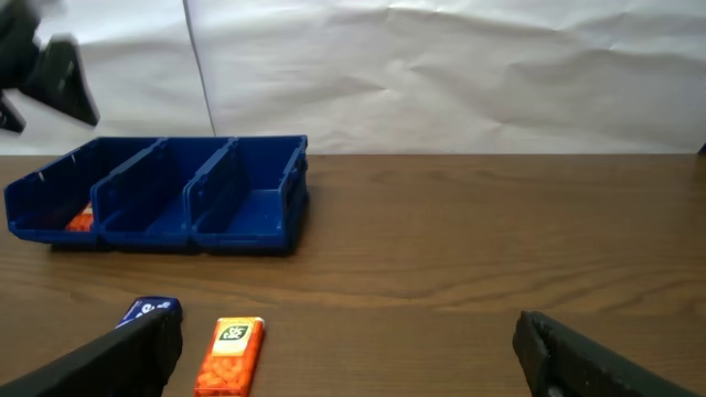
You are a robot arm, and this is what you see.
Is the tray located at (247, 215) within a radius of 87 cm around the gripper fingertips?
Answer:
Yep.
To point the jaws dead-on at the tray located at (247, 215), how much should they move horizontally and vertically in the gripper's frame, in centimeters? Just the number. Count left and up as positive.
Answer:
(+13.6, -15.5)
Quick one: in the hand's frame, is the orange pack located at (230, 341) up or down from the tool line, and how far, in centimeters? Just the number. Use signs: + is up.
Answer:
-15.0
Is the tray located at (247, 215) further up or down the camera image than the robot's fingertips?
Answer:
Up.
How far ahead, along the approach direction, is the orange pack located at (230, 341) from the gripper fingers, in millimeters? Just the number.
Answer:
117
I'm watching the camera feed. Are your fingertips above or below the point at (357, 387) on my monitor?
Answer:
Above.
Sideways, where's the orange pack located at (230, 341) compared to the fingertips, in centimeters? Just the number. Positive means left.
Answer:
+9.5
